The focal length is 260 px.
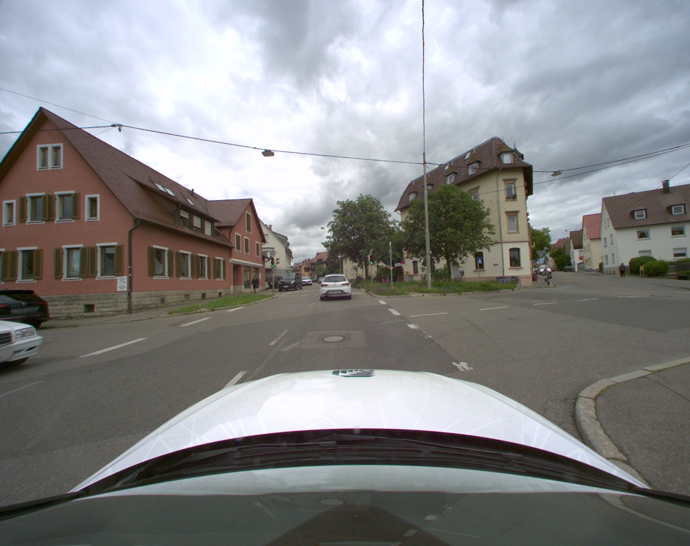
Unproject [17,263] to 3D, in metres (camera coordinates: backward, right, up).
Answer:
(-13.16, -16.96, 0.42)

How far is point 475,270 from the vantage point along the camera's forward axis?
28.5m

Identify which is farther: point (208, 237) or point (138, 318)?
point (208, 237)

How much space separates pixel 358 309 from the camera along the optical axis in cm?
1012

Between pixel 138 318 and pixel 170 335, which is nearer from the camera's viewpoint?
pixel 170 335

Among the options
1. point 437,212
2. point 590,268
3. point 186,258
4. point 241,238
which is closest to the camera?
point 186,258

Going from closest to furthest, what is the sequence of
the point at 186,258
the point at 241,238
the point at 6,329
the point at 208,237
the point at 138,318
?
the point at 6,329 < the point at 138,318 < the point at 186,258 < the point at 208,237 < the point at 241,238

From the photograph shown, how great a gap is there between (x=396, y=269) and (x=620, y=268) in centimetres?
2790

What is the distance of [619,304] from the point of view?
9.82m

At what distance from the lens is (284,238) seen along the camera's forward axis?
1787 inches

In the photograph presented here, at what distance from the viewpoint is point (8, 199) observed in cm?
1337

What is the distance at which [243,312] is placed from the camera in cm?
1078

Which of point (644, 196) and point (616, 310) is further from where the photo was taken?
point (644, 196)

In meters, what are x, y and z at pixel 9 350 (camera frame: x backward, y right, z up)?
(-4.42, -5.83, -1.33)

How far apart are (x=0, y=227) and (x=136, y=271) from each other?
7799 mm

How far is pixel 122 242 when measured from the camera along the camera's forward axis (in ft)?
41.7

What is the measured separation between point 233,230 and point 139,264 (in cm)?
1045

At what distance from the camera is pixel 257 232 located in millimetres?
29010

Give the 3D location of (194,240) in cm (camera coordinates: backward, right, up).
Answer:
(-1763, -1062, 206)

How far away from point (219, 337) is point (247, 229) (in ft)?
71.2

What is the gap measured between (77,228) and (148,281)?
409cm

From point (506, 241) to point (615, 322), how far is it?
21456 millimetres

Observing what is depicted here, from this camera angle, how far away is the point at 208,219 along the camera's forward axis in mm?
19069
